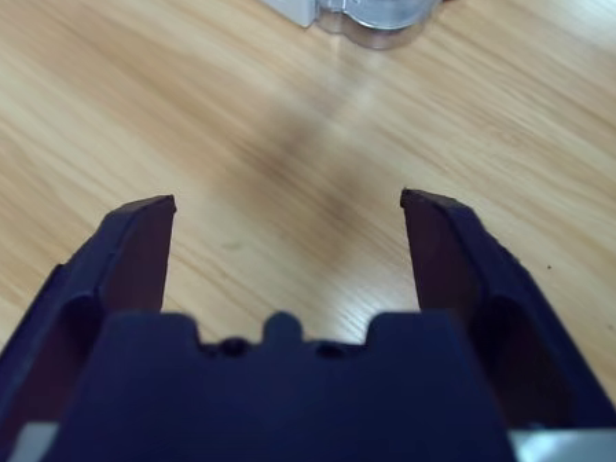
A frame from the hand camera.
What's the straight distance from point <223, 205> over to point <598, 206>, in millimeters? Roughly 239mm.
Distance, point <387, 143> to point <612, 424>, in millimeters? Roughly 231mm.
Report the depth value at point <330, 24>. Give it in millimeters. Roughly 269mm.
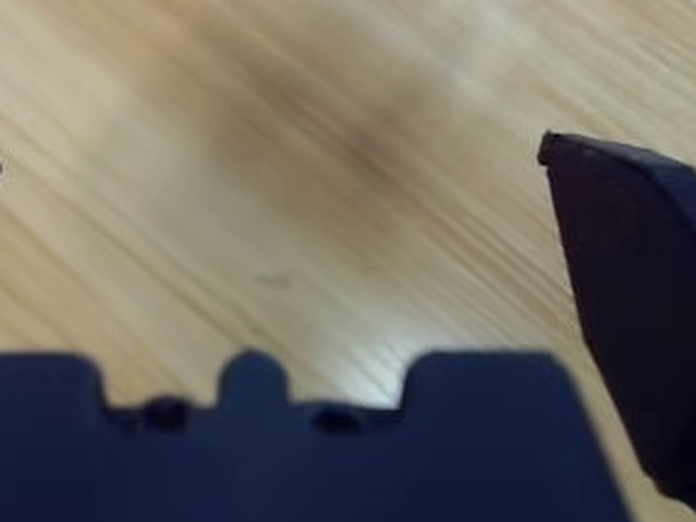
What's the straight distance from point <401, 123> over to point <120, 218>, in millimeters? Roughly 115mm.
Distance, point <260, 54> to point <162, 313>, in millimeters? Roughly 108mm.
Report the depth value at point <228, 35>. Give it in millimeters. Roughly 277mm.
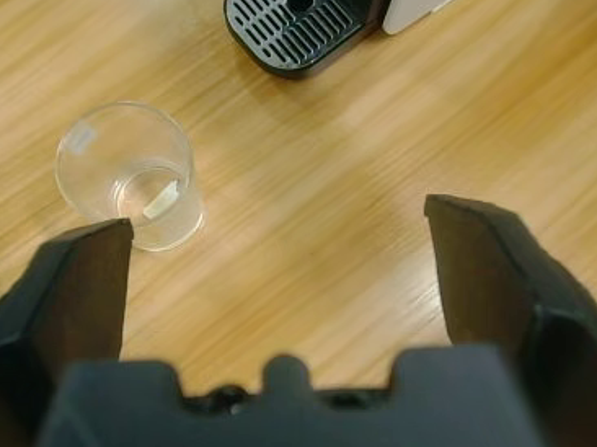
What's the straight distance from point <201, 199> over to point <159, 10>, in millimeters? Roughly 151mm.
Distance, point <496, 198> to point <67, 160>, in millimeters? Roughly 284mm.
Report the depth value at point <67, 160>. Give it in millimeters. Roughly 264mm.
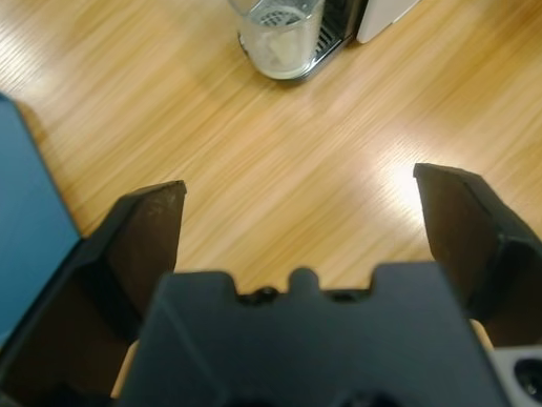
What's the straight distance from point <138, 80> over to point <86, 89>, in millimeters? Roughly 53mm.
Distance, point <113, 105> to point <61, 221>, in millimeters? Roughly 125mm.
Report the depth value at point <138, 80>. Give it in millimeters. Roughly 328mm.
